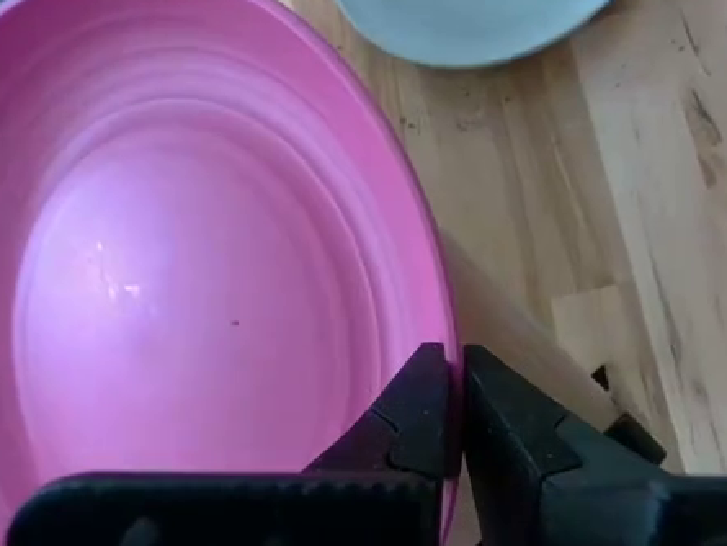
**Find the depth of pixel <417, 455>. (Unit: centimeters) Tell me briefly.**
That's 6.1 centimeters.

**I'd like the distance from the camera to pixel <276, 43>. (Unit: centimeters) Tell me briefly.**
Approximately 12.0 centimeters.

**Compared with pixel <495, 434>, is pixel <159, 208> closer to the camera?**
no

